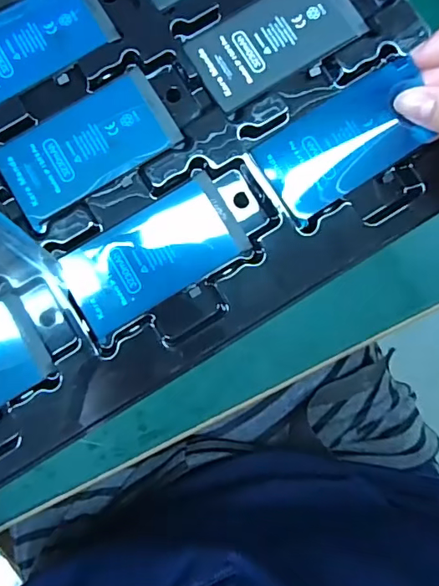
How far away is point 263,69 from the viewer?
233 mm

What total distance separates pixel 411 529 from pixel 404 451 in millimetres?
156

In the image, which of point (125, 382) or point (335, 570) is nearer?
point (125, 382)

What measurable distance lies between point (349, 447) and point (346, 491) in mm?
89

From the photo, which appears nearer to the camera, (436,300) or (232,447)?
(436,300)

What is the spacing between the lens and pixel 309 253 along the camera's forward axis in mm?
237

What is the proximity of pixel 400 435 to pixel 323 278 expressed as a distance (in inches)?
9.46

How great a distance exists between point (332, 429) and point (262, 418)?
0.052m

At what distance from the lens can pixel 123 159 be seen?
22.5 cm

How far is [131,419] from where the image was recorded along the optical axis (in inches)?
12.89

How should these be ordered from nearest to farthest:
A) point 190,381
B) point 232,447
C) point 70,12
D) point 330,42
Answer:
1. point 70,12
2. point 330,42
3. point 190,381
4. point 232,447

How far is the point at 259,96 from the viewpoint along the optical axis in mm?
235

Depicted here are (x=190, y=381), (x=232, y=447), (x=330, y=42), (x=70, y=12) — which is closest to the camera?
(x=70, y=12)

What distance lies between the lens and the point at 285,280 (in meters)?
0.236

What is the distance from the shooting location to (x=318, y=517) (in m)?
0.295

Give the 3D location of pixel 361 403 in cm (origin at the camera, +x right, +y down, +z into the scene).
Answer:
(10.5, 8.0, 42.9)

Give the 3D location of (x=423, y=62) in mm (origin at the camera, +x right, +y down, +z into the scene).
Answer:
(87, -101, 214)

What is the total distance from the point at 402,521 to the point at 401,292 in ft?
0.441

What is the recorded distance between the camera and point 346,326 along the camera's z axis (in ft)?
1.140

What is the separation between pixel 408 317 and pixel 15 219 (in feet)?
0.865

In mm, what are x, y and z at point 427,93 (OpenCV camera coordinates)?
(88, -88, 217)

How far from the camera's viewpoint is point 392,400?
441 mm

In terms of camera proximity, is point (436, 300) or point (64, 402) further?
point (436, 300)
